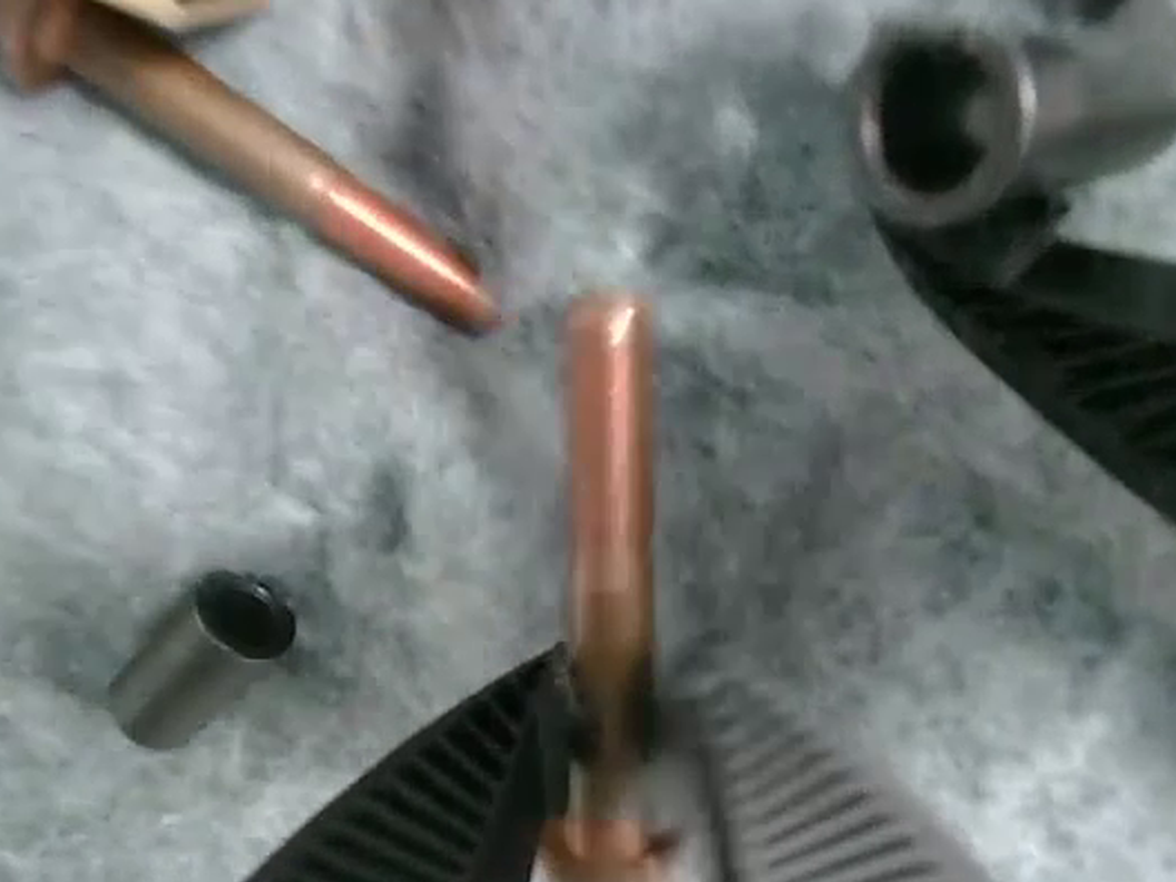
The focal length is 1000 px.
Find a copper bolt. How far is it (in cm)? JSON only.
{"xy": [609, 493], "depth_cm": 12.5}
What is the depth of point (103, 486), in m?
0.173
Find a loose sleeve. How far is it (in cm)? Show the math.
Pixel: (199, 655)
Opposite edges: (118, 725), (274, 585)
Span in pixels = √((274 − 118)² + (725 − 585)²) = 210 px
Physical span ≈ 3.8 cm
Depth = focal length × physical span ÷ span in pixels = 1000 × 3.8 ÷ 210 = 18.1 cm
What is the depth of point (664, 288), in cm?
15.5
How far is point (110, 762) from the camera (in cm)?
20.4
